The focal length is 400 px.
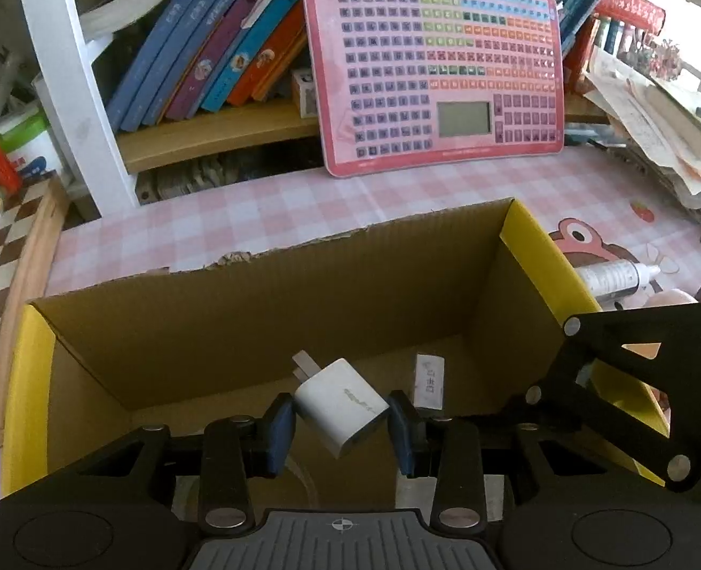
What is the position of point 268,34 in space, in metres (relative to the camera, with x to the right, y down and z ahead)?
(-0.082, -0.256, 0.346)

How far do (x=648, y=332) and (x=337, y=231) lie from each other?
0.260m

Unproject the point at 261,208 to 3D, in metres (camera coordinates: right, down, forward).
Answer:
(-0.079, -0.068, 0.347)

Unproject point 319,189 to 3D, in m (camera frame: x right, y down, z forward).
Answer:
(-0.029, -0.089, 0.366)

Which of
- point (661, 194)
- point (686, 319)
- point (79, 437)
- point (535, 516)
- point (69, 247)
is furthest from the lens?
point (661, 194)

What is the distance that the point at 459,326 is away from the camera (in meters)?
0.249

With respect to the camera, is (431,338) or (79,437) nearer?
(79,437)

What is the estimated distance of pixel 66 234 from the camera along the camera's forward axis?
1.082ft

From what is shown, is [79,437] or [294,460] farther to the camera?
[294,460]

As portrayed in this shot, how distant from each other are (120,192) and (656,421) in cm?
42.9

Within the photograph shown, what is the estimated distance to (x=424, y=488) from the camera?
0.578 ft

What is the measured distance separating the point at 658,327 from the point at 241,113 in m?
0.413

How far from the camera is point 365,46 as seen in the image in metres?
0.327

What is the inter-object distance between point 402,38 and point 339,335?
0.296 m

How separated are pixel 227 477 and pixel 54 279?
1.082ft

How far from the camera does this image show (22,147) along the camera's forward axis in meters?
0.301

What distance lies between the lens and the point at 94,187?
31.9cm

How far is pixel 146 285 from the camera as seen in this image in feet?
0.487

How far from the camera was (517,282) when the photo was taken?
186 mm

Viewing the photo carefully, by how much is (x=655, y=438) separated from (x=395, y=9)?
390 millimetres

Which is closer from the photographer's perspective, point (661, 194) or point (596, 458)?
point (596, 458)

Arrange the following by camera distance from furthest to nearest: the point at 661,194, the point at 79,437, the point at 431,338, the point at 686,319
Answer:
1. the point at 661,194
2. the point at 431,338
3. the point at 79,437
4. the point at 686,319

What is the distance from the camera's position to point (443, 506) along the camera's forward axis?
0.202 feet
